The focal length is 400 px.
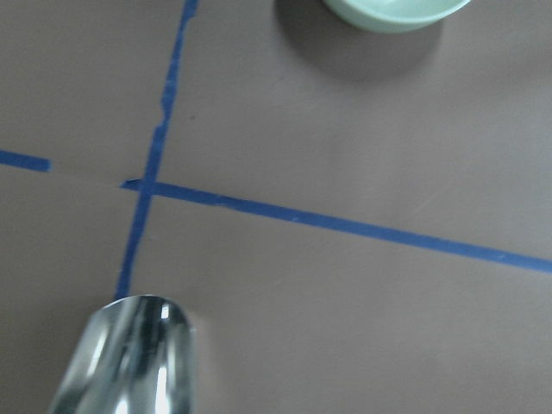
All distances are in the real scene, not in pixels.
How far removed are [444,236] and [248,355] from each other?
179mm

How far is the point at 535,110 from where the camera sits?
32.7 centimetres

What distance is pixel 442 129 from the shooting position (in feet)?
1.047

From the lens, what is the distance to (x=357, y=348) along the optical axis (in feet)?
1.012

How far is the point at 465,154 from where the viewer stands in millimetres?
320

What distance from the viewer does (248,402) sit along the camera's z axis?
300mm

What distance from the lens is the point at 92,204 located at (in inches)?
11.61

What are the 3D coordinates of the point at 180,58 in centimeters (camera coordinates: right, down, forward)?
(-7.3, -11.2, 30.3)

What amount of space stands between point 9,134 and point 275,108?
19.7 centimetres

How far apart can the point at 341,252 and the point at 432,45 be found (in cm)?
18.2

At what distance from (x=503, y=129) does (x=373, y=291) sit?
169 mm

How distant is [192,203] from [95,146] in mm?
83

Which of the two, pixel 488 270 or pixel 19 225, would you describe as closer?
pixel 19 225

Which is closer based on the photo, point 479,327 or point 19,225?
point 19,225

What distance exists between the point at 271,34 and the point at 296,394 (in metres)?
0.277

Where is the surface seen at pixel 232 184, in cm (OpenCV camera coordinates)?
(-3.4, -1.6, 30.4)

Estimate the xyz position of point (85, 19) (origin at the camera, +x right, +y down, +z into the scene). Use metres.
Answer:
(-0.143, -0.139, 0.297)

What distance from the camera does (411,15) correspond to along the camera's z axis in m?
0.303

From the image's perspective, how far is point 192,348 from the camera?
296 millimetres

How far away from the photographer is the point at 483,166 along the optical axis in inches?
12.65
